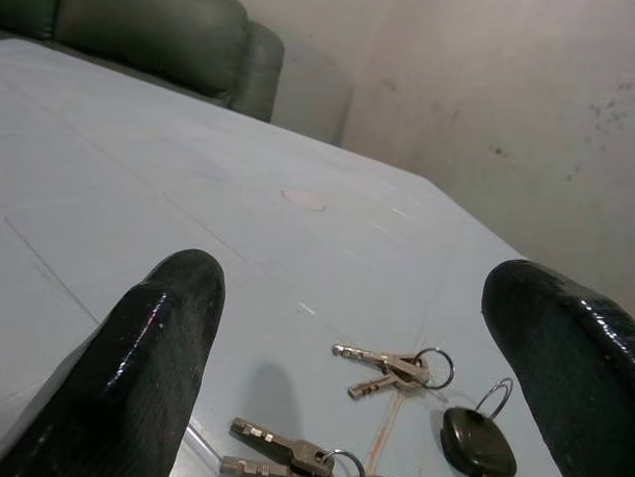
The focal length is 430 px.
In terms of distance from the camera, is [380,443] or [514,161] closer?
[380,443]

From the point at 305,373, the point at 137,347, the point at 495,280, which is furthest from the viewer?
the point at 305,373

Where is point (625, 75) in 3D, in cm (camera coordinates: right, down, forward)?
(58.5, -31.0, 78.8)

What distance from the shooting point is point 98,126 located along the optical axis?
441 millimetres

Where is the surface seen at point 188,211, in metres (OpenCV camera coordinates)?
(-0.099, -0.021, 0.330)

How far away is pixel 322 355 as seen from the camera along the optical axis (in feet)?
0.755

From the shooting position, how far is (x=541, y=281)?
0.273ft

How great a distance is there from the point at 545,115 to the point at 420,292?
741mm

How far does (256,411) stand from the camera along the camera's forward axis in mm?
180

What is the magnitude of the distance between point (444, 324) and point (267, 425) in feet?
0.603

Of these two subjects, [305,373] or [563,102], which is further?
[563,102]

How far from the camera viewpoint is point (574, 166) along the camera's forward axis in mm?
830

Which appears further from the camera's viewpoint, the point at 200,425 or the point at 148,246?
the point at 148,246

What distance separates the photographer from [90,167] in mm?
339

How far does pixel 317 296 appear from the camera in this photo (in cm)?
28.5

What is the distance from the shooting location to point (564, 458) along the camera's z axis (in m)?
0.073

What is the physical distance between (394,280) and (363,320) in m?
0.093

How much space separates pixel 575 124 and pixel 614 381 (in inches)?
37.39

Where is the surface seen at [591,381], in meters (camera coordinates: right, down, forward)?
(0.043, 0.023, 0.066)

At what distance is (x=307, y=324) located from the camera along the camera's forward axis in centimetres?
25.1

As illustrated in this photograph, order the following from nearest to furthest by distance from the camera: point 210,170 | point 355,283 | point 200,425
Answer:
point 200,425, point 355,283, point 210,170

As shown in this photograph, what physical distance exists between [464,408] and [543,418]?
0.493ft

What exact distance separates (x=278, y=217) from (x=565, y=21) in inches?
34.98
